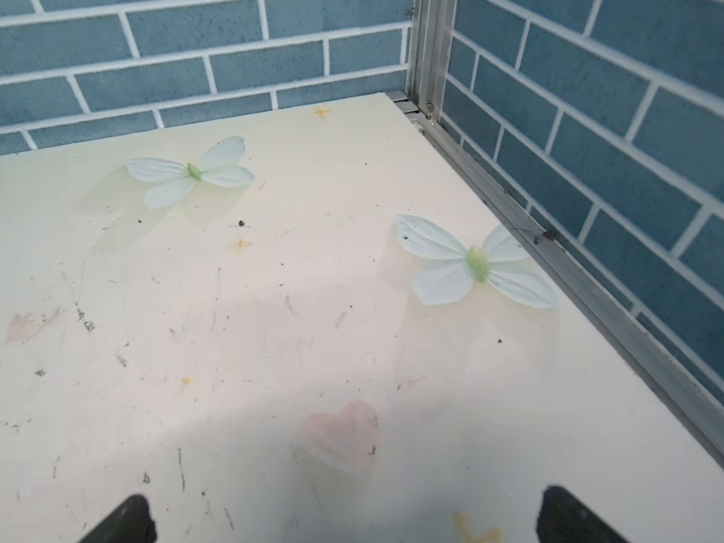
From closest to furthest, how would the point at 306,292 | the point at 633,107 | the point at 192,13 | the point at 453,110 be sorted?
the point at 306,292 < the point at 633,107 < the point at 192,13 < the point at 453,110

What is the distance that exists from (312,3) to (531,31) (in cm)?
20.9

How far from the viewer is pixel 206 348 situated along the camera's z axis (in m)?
0.212

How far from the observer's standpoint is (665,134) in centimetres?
25.0

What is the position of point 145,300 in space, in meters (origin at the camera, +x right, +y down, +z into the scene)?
(-0.134, 0.017, 0.235)

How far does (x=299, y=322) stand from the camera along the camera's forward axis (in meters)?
0.226

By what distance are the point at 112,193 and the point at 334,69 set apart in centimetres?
26.8

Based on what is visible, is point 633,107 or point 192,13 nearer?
point 633,107

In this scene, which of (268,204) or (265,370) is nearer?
(265,370)

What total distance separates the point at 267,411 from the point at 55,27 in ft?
1.247

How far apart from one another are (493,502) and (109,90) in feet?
1.501

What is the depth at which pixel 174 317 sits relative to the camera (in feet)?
0.744

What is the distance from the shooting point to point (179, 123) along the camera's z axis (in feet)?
1.395

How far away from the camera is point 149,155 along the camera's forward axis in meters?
0.352

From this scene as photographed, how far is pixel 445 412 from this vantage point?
0.191 metres

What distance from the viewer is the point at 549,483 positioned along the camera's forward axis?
171mm

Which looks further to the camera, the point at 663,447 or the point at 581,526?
the point at 663,447

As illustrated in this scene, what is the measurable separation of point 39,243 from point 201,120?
219 millimetres

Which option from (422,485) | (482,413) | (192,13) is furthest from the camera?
(192,13)

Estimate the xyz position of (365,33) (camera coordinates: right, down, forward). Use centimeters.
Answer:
(0.3, -24.1, 43.7)

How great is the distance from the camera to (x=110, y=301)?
0.764 feet

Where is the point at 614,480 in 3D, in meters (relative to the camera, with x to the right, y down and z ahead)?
(0.108, 0.085, 0.173)

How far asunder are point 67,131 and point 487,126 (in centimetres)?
43.1
